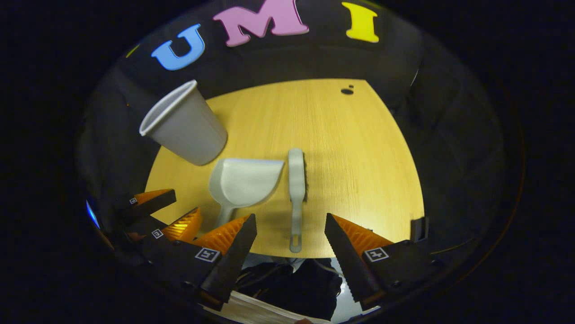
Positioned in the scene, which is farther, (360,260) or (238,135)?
(238,135)

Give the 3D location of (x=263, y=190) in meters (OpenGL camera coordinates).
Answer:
(-0.064, -0.072, -0.363)

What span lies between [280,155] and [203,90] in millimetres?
591

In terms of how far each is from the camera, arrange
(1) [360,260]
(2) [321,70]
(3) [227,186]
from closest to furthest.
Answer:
(1) [360,260] < (3) [227,186] < (2) [321,70]

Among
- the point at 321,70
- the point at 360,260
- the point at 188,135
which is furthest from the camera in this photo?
the point at 321,70

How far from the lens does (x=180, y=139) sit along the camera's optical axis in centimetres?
26.0

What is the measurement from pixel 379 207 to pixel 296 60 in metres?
0.69

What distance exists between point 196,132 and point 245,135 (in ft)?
0.63

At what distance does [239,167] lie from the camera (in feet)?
1.33

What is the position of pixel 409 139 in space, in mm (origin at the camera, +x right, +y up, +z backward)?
(802, 194, -683)

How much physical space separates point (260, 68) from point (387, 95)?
738 mm

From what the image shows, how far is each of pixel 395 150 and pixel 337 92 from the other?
359mm

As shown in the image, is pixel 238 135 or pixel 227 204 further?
pixel 238 135

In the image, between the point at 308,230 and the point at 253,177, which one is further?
the point at 253,177

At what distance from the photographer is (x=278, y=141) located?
432mm

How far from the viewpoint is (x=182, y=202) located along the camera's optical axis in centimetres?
37.8

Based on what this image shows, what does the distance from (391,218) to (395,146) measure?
0.824 ft

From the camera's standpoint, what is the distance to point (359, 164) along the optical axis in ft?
1.16

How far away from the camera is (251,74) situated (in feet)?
1.71

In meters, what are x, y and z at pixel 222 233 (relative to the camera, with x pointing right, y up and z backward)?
(-0.058, -0.067, -0.102)

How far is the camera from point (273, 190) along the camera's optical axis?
1.188 feet

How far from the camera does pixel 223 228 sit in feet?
0.36

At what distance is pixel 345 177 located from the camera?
0.34m
